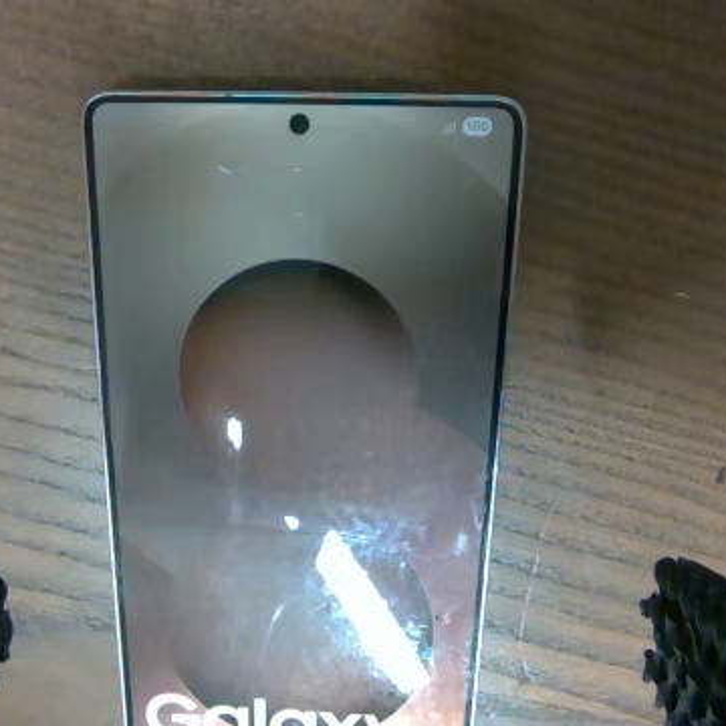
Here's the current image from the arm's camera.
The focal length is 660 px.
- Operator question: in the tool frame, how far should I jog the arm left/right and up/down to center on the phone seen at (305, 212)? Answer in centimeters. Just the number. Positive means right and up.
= -0.5, 4.5
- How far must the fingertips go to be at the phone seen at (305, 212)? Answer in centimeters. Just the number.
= 6.4
